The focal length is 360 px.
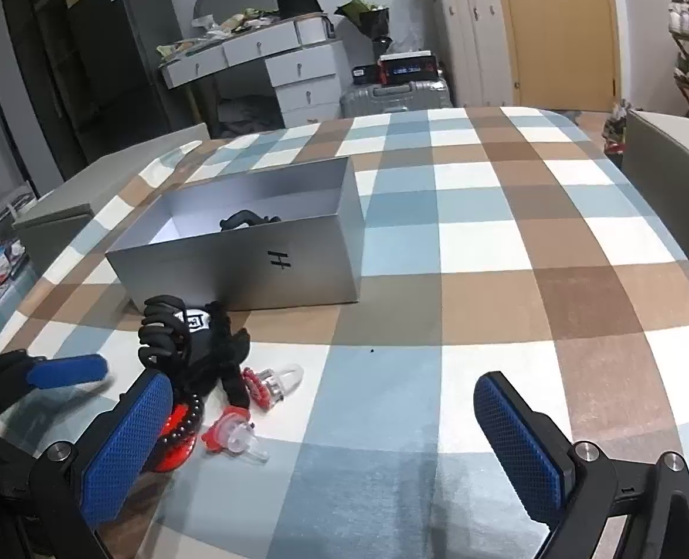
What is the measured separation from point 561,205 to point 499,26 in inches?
58.39

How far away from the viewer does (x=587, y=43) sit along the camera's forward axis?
145.4 centimetres

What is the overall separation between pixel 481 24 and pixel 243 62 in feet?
3.76

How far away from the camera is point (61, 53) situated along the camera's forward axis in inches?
59.84

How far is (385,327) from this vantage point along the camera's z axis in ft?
0.69

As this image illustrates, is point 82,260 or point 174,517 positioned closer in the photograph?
point 174,517

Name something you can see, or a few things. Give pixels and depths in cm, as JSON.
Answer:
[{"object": "box", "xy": [245, 265], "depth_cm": 21.9}]

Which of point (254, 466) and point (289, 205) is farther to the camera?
point (289, 205)

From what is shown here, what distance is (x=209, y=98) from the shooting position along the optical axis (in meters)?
1.99

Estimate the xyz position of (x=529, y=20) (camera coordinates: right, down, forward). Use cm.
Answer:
(109.4, -146.8, 148.2)

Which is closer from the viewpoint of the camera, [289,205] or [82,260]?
[289,205]

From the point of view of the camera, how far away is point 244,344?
211 millimetres

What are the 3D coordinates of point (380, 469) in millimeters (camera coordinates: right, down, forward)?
(17, 83, 143)

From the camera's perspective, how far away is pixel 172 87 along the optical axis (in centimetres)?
165.8

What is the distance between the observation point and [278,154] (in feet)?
1.69

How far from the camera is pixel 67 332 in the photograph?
267 millimetres

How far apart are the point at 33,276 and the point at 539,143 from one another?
109.7cm

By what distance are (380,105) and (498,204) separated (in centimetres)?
126.4
